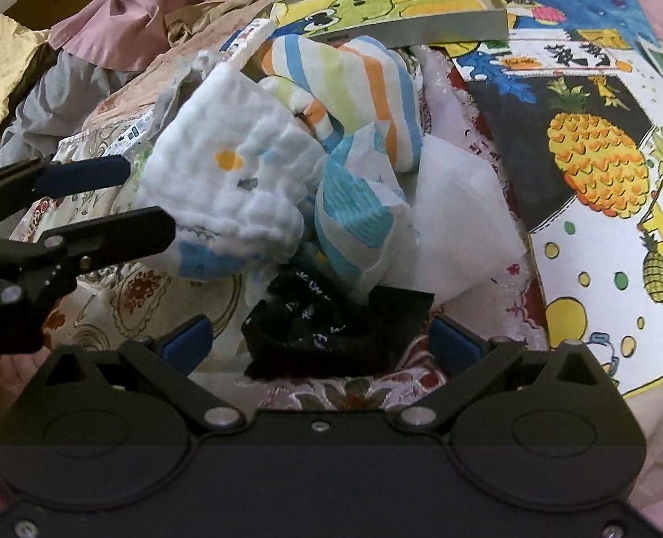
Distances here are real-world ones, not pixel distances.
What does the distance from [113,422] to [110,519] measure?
2.3 centimetres

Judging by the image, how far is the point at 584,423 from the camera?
4.9cm

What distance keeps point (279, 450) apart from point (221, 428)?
0.012 metres

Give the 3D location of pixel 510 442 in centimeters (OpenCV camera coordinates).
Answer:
(3.3, 3.1, 4.9)

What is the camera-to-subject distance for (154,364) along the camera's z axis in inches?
2.94

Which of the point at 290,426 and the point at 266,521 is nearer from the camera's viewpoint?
the point at 266,521

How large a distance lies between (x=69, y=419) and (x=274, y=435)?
0.143 feet

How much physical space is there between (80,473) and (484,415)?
7.6cm

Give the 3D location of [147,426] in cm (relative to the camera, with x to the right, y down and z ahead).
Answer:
(-3.5, 3.0, 5.2)

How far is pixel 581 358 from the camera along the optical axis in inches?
2.89

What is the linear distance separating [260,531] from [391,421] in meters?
0.032

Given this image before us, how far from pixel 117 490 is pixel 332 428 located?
4.0cm

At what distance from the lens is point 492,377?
2.88 inches

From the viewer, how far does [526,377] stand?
0.269 ft

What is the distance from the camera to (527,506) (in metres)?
0.036

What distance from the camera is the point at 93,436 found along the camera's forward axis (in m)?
0.046

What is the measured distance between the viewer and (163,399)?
0.064m

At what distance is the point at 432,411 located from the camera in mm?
61

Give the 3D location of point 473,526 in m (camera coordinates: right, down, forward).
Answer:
(0.021, 0.037, 0.035)
